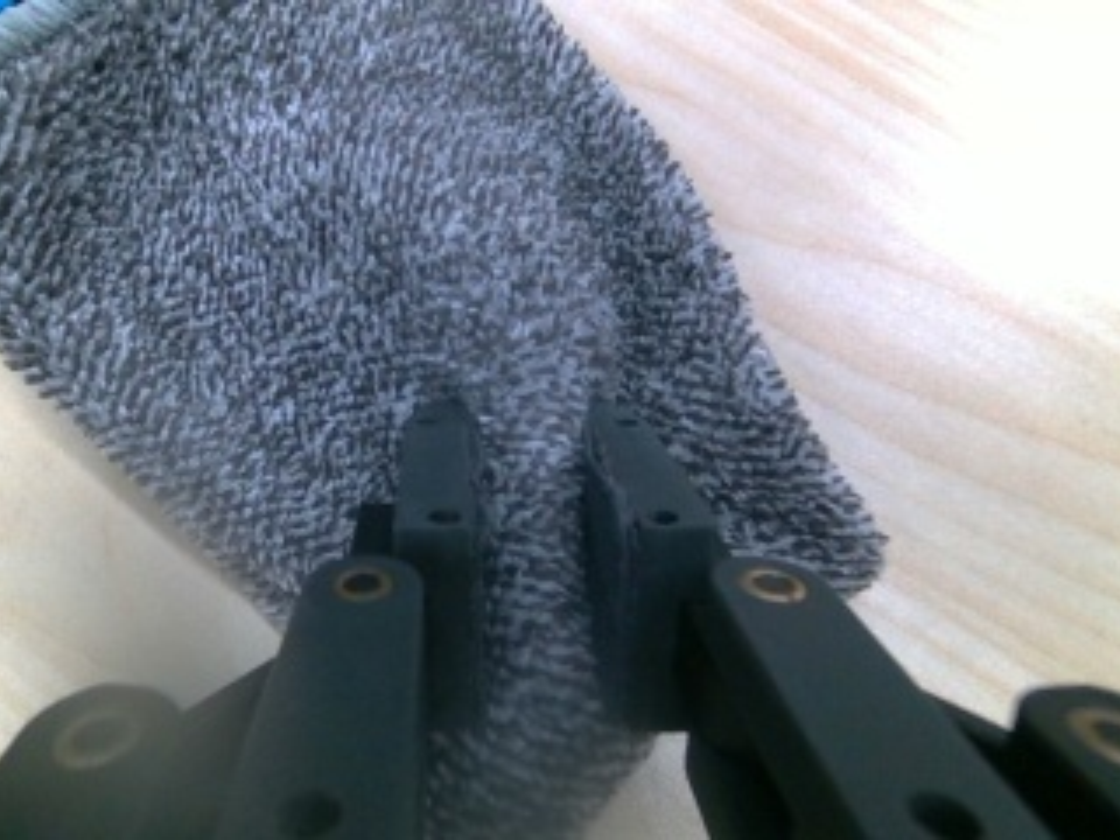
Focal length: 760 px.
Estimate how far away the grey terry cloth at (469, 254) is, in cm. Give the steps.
Real size ≈ 9.6 cm
Edges: (174, 517), (629, 112)
Size in pixels = √((629 - 174)² + (517 - 112)²) = 609 px
Distance = focal length × real size / size in pixels = 760 × 9.6 / 609 = 12.0 cm
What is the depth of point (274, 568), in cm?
9.7
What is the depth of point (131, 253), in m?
0.114
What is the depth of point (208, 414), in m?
0.103
